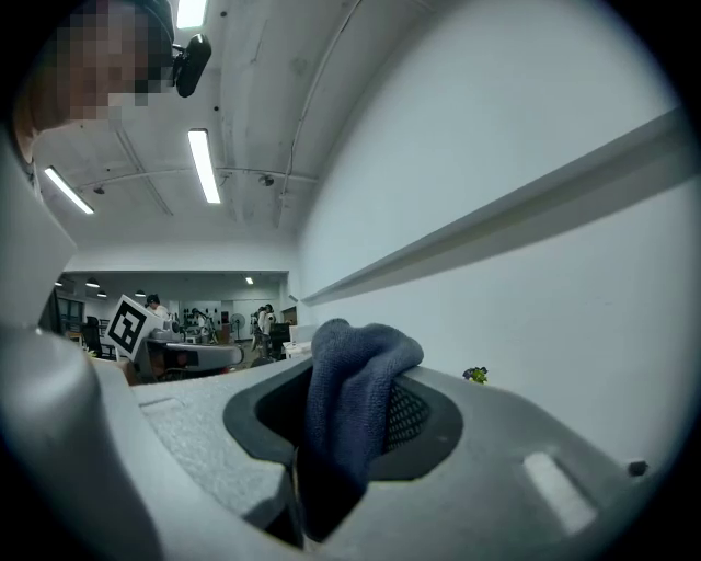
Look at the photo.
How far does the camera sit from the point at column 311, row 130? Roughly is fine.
It's roughly 150 cm from the lens.

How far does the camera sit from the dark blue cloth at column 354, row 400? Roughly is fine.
It's roughly 8 cm from the lens.

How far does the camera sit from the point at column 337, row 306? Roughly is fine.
It's roughly 207 cm from the lens.

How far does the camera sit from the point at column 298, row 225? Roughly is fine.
It's roughly 345 cm from the lens.

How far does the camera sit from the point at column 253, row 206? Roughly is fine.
It's roughly 286 cm from the lens.

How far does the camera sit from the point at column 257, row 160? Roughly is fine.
It's roughly 185 cm from the lens.

